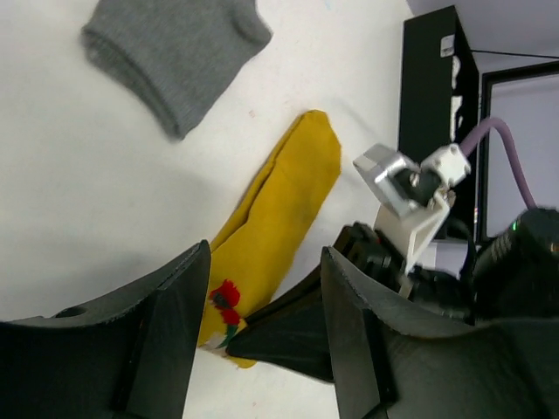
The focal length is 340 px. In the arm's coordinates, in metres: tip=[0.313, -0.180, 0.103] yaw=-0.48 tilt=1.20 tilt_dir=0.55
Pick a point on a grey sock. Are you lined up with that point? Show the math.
Grey sock: at (177, 51)
Going straight down, the gripper lands at: (145, 244)
Error right in the picture ≈ 0.010 m
Error up in the picture ≈ 0.119 m
Picture right, in the arm's axes = (cos(yaw), sin(yaw)) = (cos(-0.48), sin(-0.48)) = (0.887, -0.462)
Picture up, in the arm's axes = (-sin(yaw), cos(yaw)) = (0.462, 0.887)
Move = error right · picture right + error up · picture up = 0.010 · (0.887, -0.462) + 0.119 · (0.462, 0.887) = (0.064, 0.101) m
Goal = tip + move = (0.313, -0.180) + (0.064, 0.101) = (0.377, -0.079) m
Distance to move = √(0.064² + 0.101²) = 0.120 m
Lined up (within 0.02 m)? 0.120 ≥ 0.02, so no
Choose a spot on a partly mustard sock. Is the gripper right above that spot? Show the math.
Partly mustard sock: at (257, 243)
Going straight down, the gripper lands at: (145, 244)
Error right in the picture ≈ 0.091 m
Error up in the picture ≈ -0.002 m
Picture right, in the arm's axes = (cos(yaw), sin(yaw)) = (cos(-0.48), sin(-0.48)) = (0.887, -0.462)
Picture up, in the arm's axes = (-sin(yaw), cos(yaw)) = (0.462, 0.887)
Move = error right · picture right + error up · picture up = 0.091 · (0.887, -0.462) + (-0.002) · (0.462, 0.887) = (0.080, -0.044) m
Goal = tip + move = (0.313, -0.180) + (0.080, -0.044) = (0.393, -0.224) m
Distance to move = √(0.080² + (-0.044)²) = 0.091 m
Lined up (within 0.02 m)? 0.091 ≥ 0.02, so no
